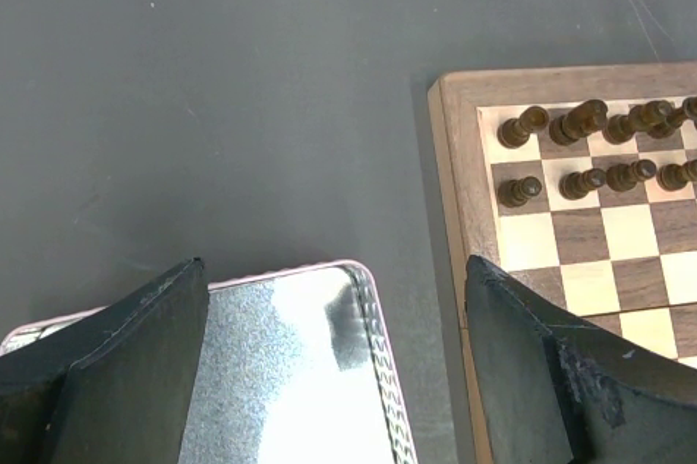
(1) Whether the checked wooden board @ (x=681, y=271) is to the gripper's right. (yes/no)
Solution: Yes.
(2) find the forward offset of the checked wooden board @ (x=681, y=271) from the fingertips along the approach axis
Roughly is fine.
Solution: 10 cm.
